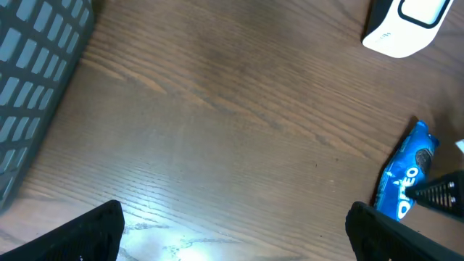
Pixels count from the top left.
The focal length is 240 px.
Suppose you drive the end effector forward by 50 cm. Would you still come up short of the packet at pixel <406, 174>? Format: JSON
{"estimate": false}

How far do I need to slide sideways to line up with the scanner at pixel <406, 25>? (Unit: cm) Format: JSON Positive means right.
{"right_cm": 25.3}

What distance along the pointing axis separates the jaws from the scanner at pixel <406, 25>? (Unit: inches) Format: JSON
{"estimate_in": 12.0}

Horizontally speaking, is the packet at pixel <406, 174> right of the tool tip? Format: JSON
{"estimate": true}

